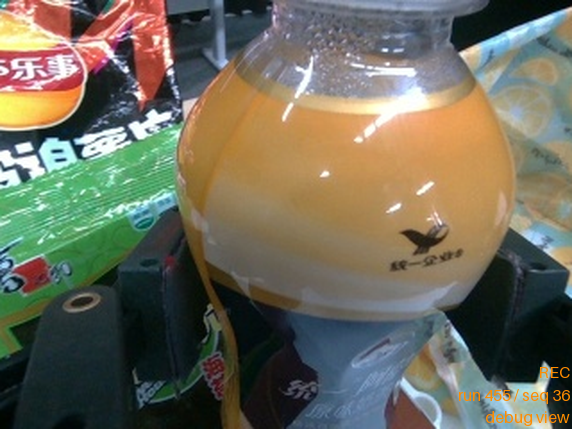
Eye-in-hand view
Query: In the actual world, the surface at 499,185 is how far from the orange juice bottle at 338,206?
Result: Roughly 30 mm in a straight line.
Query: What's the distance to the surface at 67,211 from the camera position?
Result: 138 mm, roughly.
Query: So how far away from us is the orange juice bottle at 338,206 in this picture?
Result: 59 mm from the camera.
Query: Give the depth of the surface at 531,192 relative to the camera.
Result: Roughly 332 mm.
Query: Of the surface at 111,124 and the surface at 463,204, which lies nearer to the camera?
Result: The surface at 463,204 is nearer the lens.
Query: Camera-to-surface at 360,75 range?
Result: The depth is 60 mm.
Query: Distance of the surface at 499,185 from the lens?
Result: That's 67 mm.
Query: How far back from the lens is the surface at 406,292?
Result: Its depth is about 64 mm.
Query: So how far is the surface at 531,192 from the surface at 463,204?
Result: Best guess: 327 mm.
